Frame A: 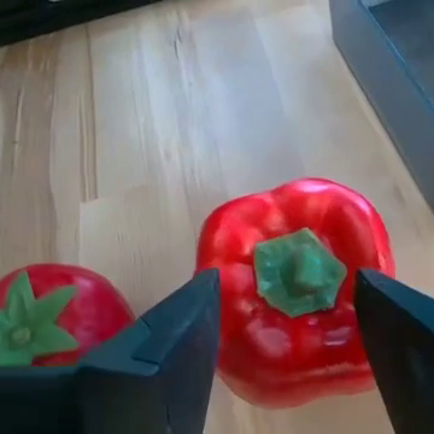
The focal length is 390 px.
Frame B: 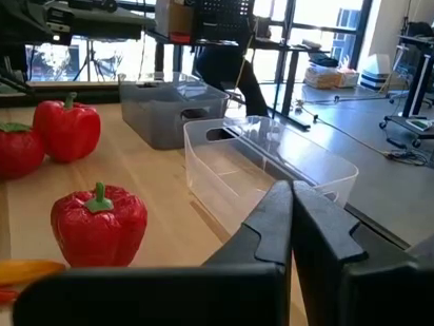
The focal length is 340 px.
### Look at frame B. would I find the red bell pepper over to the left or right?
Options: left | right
left

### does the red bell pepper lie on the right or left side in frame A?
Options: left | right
right

